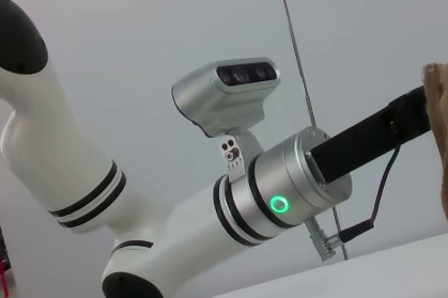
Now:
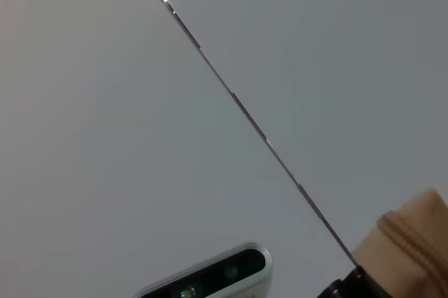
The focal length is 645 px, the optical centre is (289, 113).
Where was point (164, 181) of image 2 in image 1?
[198, 52]
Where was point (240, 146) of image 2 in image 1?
[272, 51]
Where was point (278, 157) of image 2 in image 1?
[300, 73]
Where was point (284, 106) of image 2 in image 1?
[322, 33]
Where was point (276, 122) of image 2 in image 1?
[310, 43]
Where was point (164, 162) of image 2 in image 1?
[205, 37]
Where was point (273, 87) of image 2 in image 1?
[319, 13]
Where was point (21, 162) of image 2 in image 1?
out of view
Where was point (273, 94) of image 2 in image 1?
[317, 19]
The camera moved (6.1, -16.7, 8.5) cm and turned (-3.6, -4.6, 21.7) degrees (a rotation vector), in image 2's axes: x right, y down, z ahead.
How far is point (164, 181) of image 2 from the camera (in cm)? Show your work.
Match in image 1: (198, 52)
Lens distortion: small
Corrected for the turn = (198, 52) rotated by (3.6, 4.6, -21.7) degrees = (225, 41)
Parallax in y = 41 − 181 = -140 px
Pixels from centre = 41 − 113 = -72 px
Depth = (focal length × move down − pixels from centre × move ahead) / parallax = (645 × (-16.7) − (-72) × 8.5) / (-140) = (-10771.5 − (-612)) / (-140) = -10159.5 / (-140) = 72.6 cm
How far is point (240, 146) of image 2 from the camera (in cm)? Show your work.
Match in image 1: (272, 51)
Lens distortion: small
Corrected for the turn = (272, 51) rotated by (3.6, 4.6, -21.7) degrees = (293, 12)
Parallax in y = 12 − 146 = -134 px
Pixels from centre = 12 − 113 = -101 px
Depth = (focal length × move down − pixels from centre × move ahead) / parallax = (645 × (-16.7) − (-101) × 8.5) / (-134) = (-10771.5 − (-858.5)) / (-134) = -9913 / (-134) = 74.0 cm
